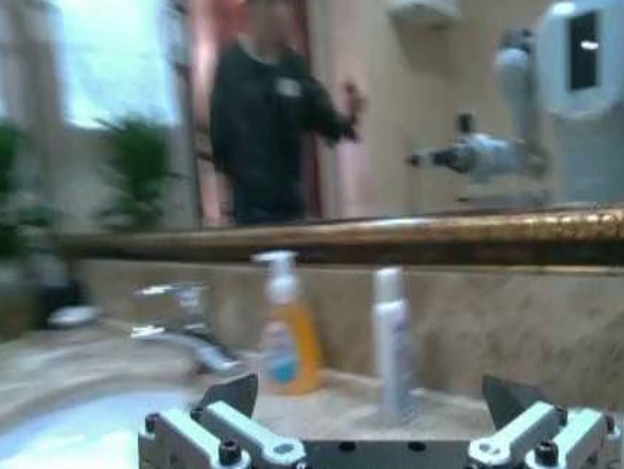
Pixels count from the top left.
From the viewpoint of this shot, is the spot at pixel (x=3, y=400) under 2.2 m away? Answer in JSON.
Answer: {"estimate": true}
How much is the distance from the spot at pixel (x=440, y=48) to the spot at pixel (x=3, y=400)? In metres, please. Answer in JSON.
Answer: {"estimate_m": 2.75}
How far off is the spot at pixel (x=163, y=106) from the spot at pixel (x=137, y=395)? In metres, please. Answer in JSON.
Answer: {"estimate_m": 1.31}
